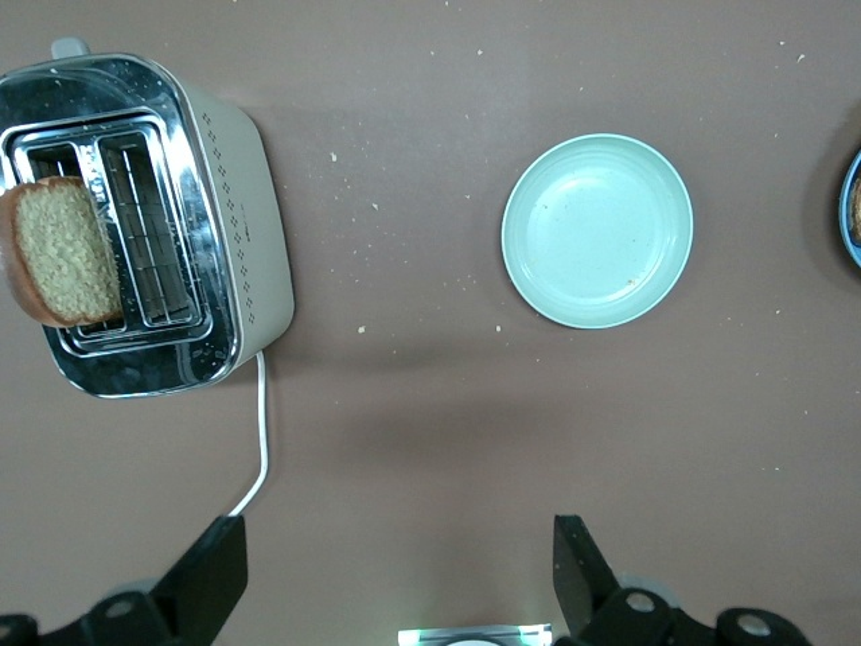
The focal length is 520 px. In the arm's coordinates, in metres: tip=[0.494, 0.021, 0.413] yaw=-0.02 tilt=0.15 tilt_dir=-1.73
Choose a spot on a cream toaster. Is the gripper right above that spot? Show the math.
Cream toaster: at (236, 201)
Where the gripper would land: (432, 297)
Offset right in the image ≈ -0.154 m
Offset up in the image ≈ 0.105 m
Image right, in the arm's axes = (cos(yaw), sin(yaw)) = (cos(-0.02), sin(-0.02)) = (1.000, -0.020)
Image up, in the arm's axes = (-sin(yaw), cos(yaw)) = (0.020, 1.000)
Move = offset right · image right + offset up · image up = -0.154 · (1.000, -0.020) + 0.105 · (0.020, 1.000) = (-0.152, 0.108) m
Target = tip + move = (0.494, 0.021) + (-0.152, 0.108) = (0.342, 0.129) m
Length of the move = √((-0.152)² + 0.108²) = 0.186 m
Lined up (within 0.02 m)? 0.186 ≥ 0.02, so no
